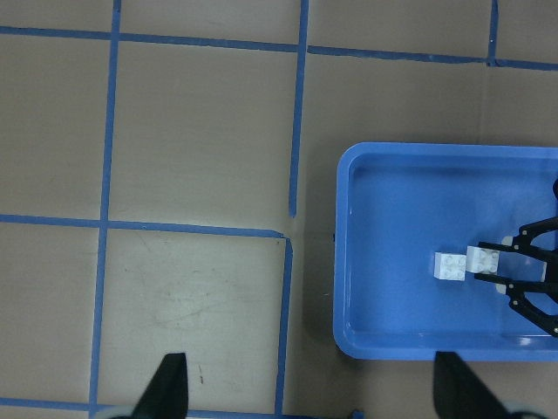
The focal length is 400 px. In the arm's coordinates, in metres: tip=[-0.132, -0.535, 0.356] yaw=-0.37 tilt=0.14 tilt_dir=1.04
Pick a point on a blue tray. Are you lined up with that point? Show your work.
Blue tray: pixel (413, 201)
Going straight down, the gripper lands at: (287, 263)
Offset right in the image: about 0.166 m
Offset up in the image: about 0.077 m
Image right, in the arm's axes = (cos(yaw), sin(yaw)) = (cos(-0.37), sin(-0.37)) = (0.932, -0.362)
Image up, in the arm's axes = (-sin(yaw), cos(yaw)) = (0.362, 0.932)
Move = offset right * image right + offset up * image up = 0.166 * (0.932, -0.362) + 0.077 * (0.362, 0.932) = (0.183, 0.012) m
New position = tip + move = (-0.132, -0.535) + (0.183, 0.012) = (0.051, -0.523) m
Length of the move = sqrt(0.183^2 + 0.012^2) = 0.183 m
Lined up (within 0.02 m)? 0.183 >= 0.02, so no
